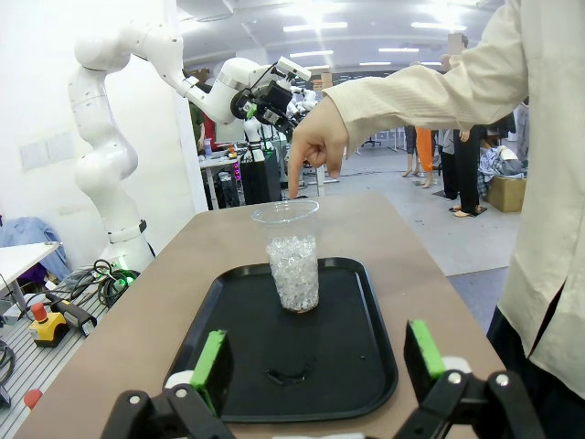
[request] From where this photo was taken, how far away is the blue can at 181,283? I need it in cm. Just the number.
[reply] no blue can in this image
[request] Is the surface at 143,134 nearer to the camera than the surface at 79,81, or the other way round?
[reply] surface at 79,81
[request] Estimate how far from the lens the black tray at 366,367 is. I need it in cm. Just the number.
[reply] 33.2
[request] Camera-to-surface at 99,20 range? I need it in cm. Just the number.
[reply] 156.5
